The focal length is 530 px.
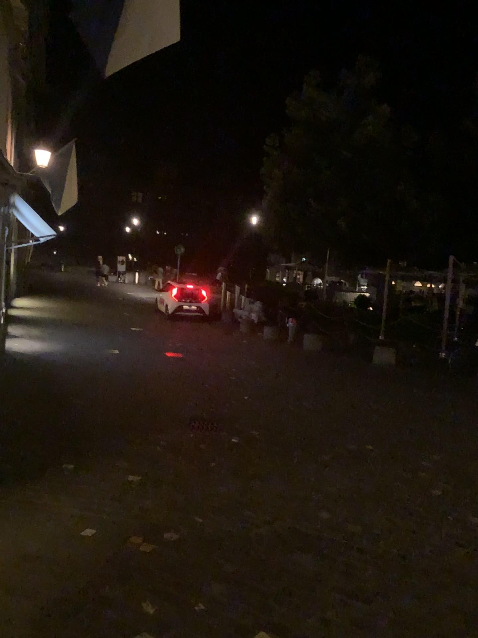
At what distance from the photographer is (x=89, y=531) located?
3.32 meters

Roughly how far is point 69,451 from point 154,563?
6.67ft

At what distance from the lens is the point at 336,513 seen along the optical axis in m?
3.86

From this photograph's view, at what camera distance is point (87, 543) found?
124 inches

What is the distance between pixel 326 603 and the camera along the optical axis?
9.00 feet

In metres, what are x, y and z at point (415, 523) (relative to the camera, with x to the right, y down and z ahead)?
(1.27, 1.50, 3.79)

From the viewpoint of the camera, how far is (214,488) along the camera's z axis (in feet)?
13.7

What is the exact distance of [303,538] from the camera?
3430mm

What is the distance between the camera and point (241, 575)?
293cm

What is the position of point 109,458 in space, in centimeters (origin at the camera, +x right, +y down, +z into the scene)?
(-113, 129, 466)

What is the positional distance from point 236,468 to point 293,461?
60cm

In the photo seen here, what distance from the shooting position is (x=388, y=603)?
2.79 metres

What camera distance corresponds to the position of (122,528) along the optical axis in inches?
134

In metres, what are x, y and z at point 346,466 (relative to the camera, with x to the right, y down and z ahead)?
(1.00, 1.42, 4.89)
